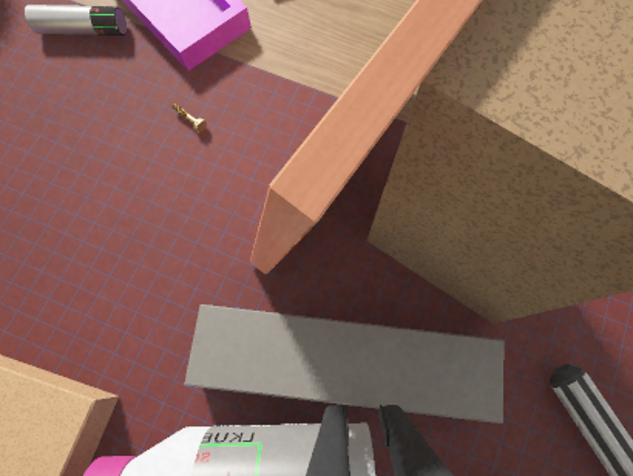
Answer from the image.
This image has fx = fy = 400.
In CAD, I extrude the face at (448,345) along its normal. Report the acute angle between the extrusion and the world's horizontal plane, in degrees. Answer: 90
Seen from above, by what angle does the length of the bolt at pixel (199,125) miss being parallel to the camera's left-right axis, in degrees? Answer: 38
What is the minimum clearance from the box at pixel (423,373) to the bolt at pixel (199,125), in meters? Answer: 0.098
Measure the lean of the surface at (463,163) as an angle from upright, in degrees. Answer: 0
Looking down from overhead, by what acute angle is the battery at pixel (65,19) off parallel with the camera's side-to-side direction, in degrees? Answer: 1
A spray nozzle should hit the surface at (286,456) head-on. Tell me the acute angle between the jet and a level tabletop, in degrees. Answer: 46
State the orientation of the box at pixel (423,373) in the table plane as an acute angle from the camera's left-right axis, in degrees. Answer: 7
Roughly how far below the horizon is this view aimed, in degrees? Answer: 72
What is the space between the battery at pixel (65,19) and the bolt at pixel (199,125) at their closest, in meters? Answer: 0.057
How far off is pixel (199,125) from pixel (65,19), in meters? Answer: 0.099
